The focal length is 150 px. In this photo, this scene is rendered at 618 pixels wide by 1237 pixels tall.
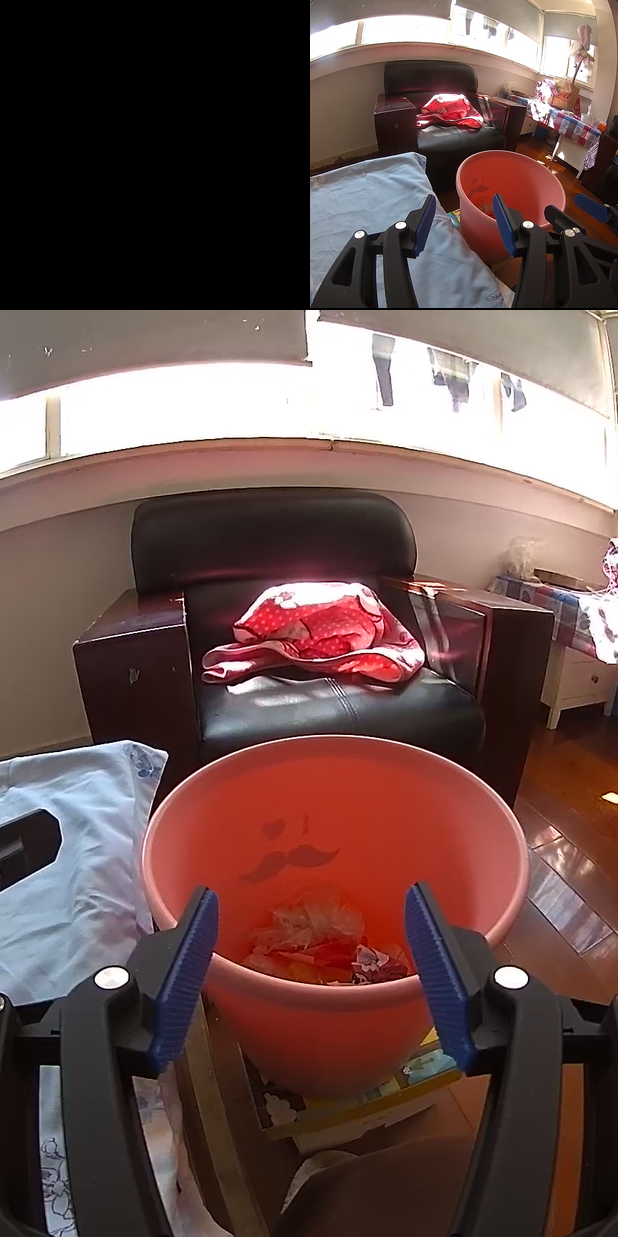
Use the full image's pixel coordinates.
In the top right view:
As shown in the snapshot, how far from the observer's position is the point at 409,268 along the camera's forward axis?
0.461 ft

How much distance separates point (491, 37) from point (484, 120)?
1186mm

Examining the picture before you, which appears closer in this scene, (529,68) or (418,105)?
(418,105)

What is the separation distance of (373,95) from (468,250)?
1.27m

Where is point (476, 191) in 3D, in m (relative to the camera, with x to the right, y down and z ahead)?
(0.033, 0.101, 0.383)

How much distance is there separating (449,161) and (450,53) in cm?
102.5

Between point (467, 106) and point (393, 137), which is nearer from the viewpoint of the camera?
point (393, 137)

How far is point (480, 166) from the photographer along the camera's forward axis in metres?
0.35

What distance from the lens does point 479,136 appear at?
845 mm

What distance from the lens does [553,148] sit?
1.71m

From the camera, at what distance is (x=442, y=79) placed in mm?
1062

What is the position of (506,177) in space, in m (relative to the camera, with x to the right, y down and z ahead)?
(0.113, 0.062, 0.378)

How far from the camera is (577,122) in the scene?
40.10 inches

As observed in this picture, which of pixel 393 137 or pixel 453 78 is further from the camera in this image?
pixel 453 78

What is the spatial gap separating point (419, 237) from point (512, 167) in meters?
0.33

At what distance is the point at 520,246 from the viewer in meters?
0.06

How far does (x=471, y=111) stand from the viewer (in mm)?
1120
